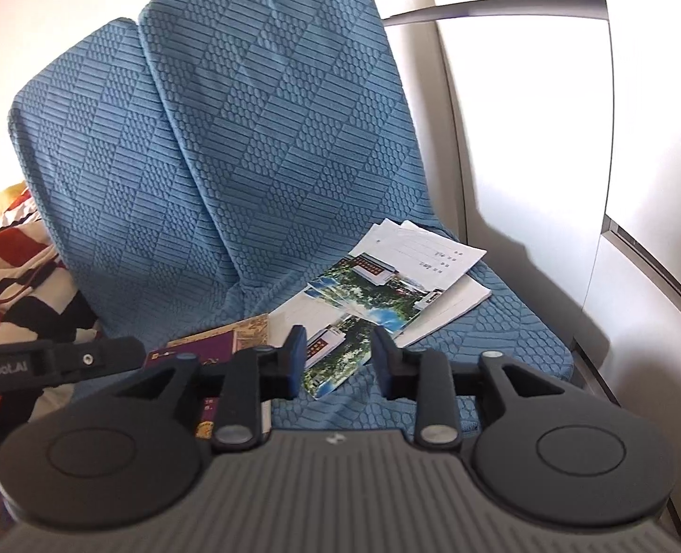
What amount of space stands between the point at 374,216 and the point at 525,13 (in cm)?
42.0

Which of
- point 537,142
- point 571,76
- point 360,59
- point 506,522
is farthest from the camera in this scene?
point 360,59

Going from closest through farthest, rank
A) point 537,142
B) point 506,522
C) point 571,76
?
point 506,522, point 571,76, point 537,142

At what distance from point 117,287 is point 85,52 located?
438 millimetres

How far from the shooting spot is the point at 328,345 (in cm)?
43.7

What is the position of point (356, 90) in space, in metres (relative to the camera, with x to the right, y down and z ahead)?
(0.025, -0.286, 0.484)

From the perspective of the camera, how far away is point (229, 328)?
0.51 meters

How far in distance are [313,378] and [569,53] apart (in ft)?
1.49

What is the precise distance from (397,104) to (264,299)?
1.240ft

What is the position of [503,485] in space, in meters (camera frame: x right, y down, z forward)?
(0.025, 0.033, 0.043)

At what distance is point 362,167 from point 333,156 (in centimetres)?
5.3

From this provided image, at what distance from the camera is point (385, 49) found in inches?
17.64

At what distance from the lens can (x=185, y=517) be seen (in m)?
0.04

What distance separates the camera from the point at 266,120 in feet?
1.58

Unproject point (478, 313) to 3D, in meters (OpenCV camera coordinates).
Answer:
(0.169, 0.047, 0.405)

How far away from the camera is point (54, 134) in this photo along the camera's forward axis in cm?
40.7

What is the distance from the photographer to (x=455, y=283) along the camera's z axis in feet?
1.48

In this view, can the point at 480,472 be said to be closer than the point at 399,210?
Yes

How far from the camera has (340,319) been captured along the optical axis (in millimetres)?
469

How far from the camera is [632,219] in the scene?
255mm

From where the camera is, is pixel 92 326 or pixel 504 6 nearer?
pixel 504 6

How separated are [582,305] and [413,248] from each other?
0.27 metres
